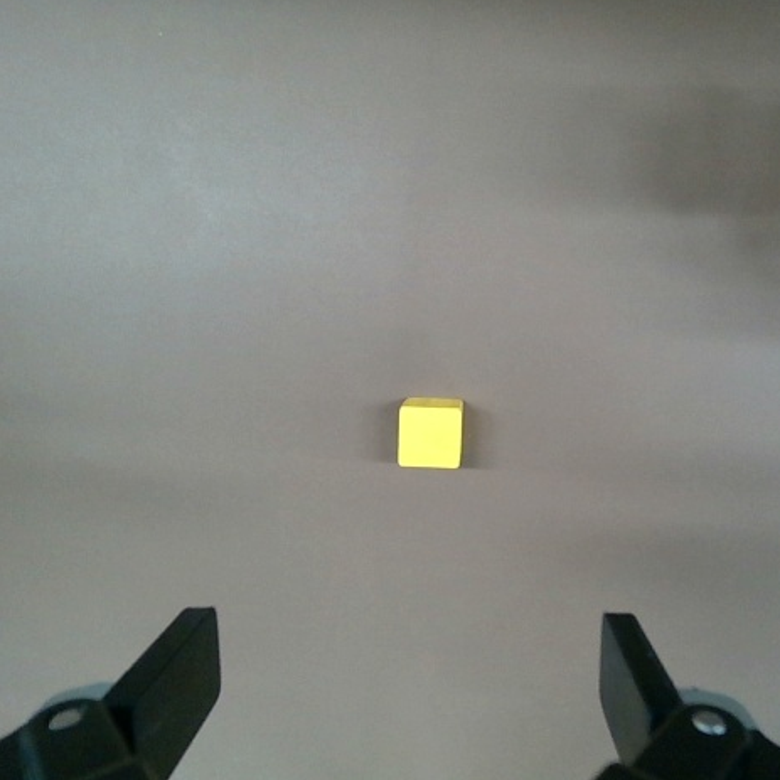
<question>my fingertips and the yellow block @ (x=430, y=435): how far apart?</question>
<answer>approximately 13.9 inches</answer>
